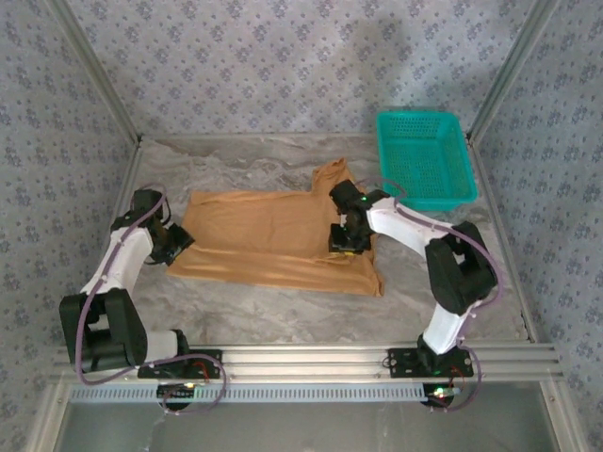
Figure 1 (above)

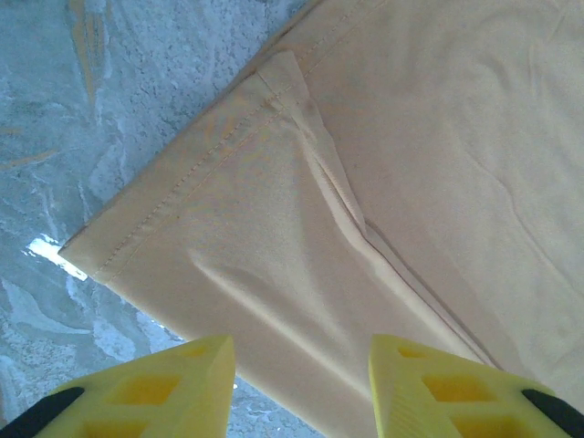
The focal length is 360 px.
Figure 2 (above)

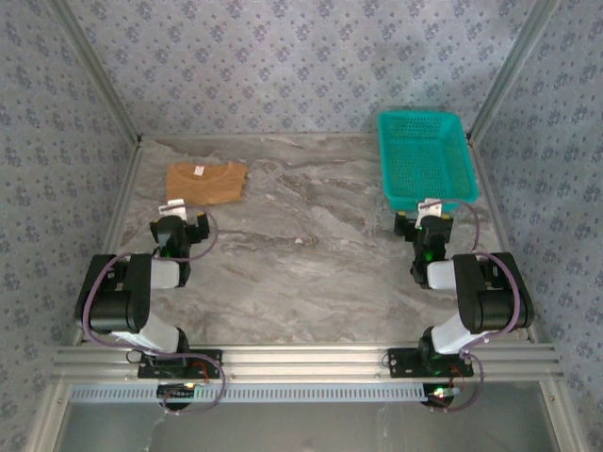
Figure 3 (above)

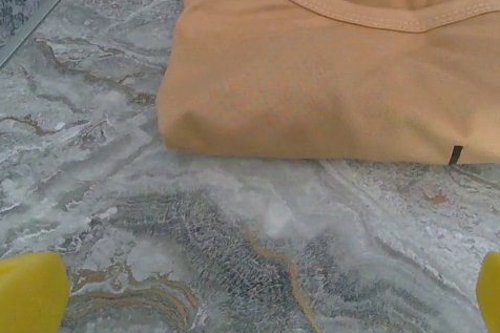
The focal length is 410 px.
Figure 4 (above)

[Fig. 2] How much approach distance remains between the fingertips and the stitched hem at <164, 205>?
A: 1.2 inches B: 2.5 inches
B: 2.5 inches
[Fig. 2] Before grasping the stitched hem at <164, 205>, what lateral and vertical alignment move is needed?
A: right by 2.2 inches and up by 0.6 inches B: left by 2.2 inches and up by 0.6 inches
B: left by 2.2 inches and up by 0.6 inches
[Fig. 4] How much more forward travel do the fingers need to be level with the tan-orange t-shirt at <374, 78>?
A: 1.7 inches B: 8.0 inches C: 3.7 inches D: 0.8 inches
C: 3.7 inches
